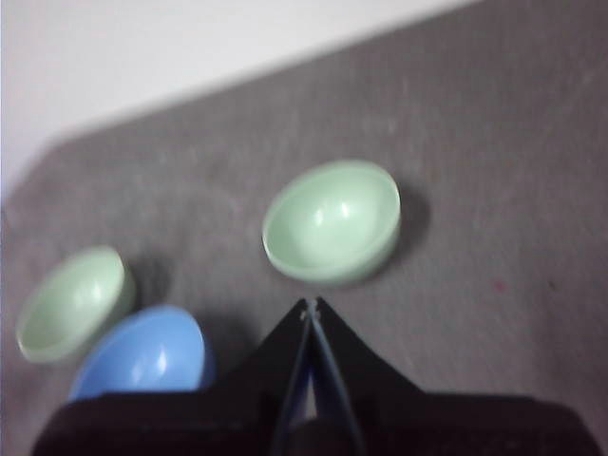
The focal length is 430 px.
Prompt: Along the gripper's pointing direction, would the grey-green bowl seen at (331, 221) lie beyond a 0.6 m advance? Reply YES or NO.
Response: NO.

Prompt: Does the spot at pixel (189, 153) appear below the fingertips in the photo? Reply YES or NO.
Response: NO.

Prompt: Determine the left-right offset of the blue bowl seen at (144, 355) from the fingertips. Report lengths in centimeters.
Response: Maybe 16.3 cm left.

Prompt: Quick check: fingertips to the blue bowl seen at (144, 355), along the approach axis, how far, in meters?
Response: 0.234 m.

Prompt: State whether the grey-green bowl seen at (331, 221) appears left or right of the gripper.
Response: Right, judging by the image.

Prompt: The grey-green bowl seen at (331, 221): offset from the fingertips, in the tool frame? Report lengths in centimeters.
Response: It's 2.1 cm right, 8.2 cm down and 29.6 cm forward.

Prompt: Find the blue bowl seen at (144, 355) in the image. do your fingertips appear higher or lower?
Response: The fingertips are higher in the image.

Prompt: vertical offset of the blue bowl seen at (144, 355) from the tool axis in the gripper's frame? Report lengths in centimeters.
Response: For the arm to point straight at the blue bowl seen at (144, 355), its up/down shift in the end effector's frame is 20.0 cm down.

